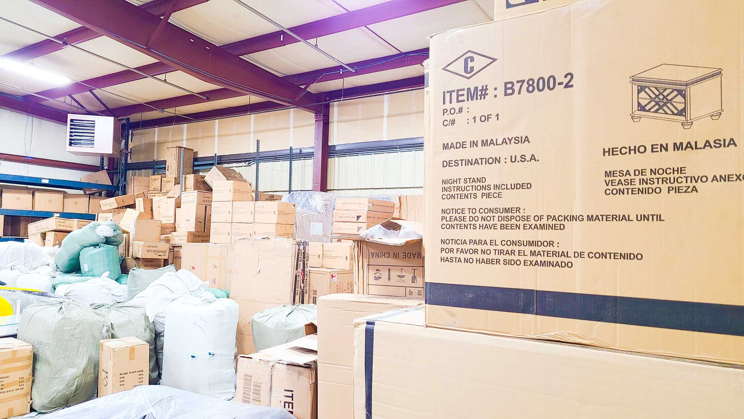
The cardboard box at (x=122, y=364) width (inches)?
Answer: 13.0 in
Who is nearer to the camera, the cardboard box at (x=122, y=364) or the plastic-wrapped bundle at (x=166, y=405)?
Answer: the plastic-wrapped bundle
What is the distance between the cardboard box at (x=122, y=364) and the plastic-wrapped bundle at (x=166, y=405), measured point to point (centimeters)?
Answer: 83.2 cm
